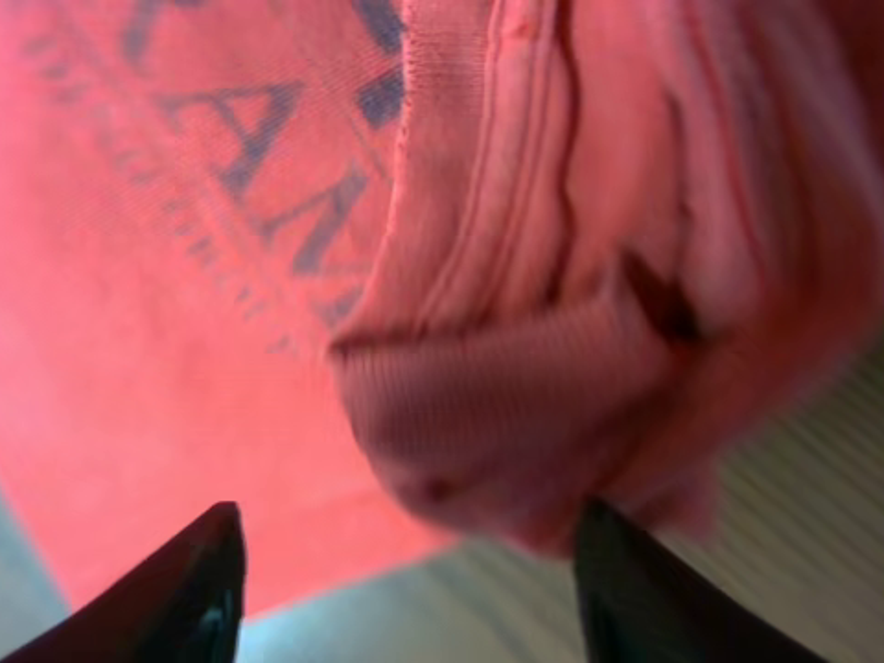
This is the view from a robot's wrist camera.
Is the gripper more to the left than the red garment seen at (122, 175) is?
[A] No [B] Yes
[A] No
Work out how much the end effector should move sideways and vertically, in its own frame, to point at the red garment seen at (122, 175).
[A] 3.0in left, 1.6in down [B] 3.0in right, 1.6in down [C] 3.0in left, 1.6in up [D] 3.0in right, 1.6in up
[C] 3.0in left, 1.6in up
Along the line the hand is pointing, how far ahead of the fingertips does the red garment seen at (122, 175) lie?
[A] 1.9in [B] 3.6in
[B] 3.6in
